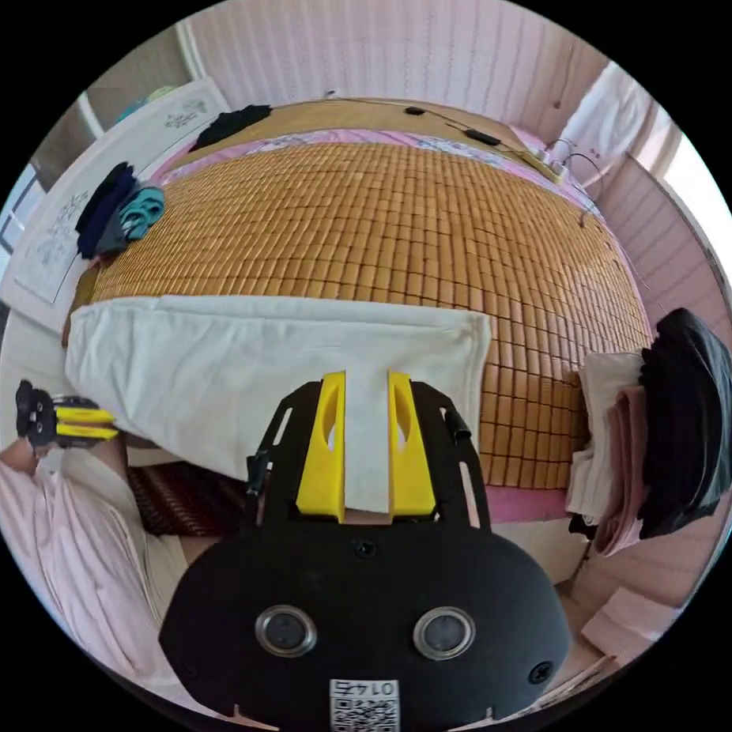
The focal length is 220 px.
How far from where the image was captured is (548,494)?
231 millimetres

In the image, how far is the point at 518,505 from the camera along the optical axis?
0.781ft

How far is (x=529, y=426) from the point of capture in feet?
0.859

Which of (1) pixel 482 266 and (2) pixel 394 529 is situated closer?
(2) pixel 394 529

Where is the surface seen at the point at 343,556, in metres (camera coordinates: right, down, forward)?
(-0.005, 0.044, 0.041)

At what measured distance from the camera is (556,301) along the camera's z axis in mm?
320

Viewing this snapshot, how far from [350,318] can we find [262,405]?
173 millimetres

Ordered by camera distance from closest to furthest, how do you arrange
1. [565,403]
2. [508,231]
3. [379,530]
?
[379,530] → [565,403] → [508,231]

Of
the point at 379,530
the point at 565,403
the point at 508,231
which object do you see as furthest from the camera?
the point at 508,231

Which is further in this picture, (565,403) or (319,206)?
(319,206)

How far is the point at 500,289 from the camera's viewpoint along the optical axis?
1.068 ft

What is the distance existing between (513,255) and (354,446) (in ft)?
1.470

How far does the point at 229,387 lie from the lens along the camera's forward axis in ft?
0.959

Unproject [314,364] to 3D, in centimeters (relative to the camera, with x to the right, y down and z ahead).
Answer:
(-7.0, -0.2, 29.6)

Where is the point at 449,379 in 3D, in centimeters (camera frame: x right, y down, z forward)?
(11.1, 1.7, 28.5)

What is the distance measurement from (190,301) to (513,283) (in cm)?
58.8

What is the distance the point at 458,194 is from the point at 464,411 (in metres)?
0.495

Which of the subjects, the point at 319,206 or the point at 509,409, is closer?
the point at 509,409

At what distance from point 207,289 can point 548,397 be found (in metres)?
0.618

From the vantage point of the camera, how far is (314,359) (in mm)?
299

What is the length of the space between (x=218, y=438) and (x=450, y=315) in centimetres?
38.5

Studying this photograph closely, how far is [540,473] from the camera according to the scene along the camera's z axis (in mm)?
240

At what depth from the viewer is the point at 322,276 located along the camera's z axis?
1.117 feet
